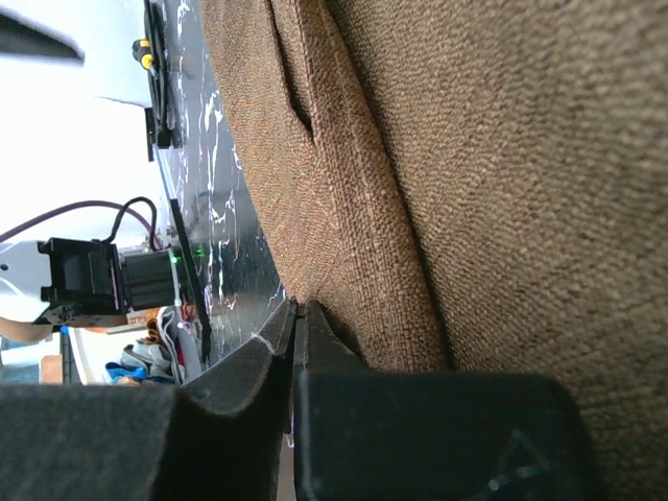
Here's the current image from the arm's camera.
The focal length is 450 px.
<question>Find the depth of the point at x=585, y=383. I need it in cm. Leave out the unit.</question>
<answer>6</answer>
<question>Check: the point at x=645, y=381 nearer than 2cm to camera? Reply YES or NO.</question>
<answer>NO</answer>
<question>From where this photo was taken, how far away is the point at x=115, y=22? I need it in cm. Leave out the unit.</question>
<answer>55</answer>
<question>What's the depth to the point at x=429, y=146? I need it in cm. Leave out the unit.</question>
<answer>9</answer>
